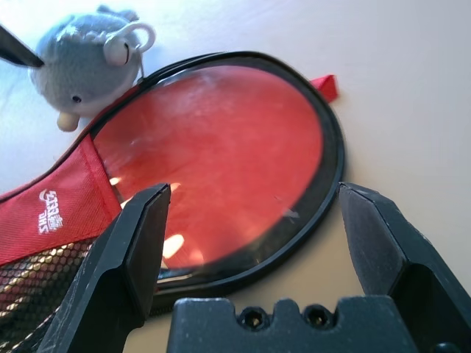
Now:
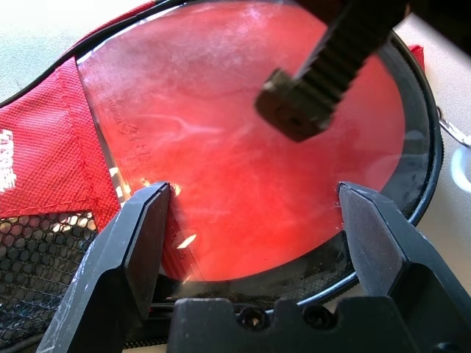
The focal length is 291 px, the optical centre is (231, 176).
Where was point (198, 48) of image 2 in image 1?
[172, 111]
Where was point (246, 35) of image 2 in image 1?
[206, 96]
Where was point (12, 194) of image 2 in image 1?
[61, 230]
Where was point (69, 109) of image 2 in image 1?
[90, 170]
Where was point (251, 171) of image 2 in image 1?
[217, 190]
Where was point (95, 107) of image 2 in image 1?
[107, 166]
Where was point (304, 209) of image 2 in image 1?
[257, 209]
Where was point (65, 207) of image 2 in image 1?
[95, 233]
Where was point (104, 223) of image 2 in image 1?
hidden
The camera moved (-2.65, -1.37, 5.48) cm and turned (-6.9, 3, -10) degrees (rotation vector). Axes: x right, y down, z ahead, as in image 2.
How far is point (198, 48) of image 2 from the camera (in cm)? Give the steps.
Match in image 1: (172, 111)
Lens distortion: small
Corrected for the turn = (172, 111) rotated by (6.9, -3, 10) degrees = (169, 61)
Shift in x = 169 - 198 = -29 px
Pixels from centre = 169 - 231 = -62 px
Depth = (focal length * move right - pixels from centre * move ahead) / shift = (291 * (-2.65) - (-62) * 5.48) / (-29) = (-771.15 - (-339.76)) / (-29) = -431.39 / (-29) = 14.9 cm
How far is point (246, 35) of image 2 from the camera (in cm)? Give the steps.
Match in image 1: (206, 96)
Lens distortion: small
Corrected for the turn = (206, 96) rotated by (6.9, -3, 10) degrees = (207, 52)
Shift in x = 207 - 246 = -39 px
Pixels from centre = 207 - 231 = -24 px
Depth = (focal length * move right - pixels from centre * move ahead) / shift = (291 * (-2.65) - (-24) * 5.48) / (-39) = (-771.15 - (-131.52)) / (-39) = -639.63 / (-39) = 16.4 cm
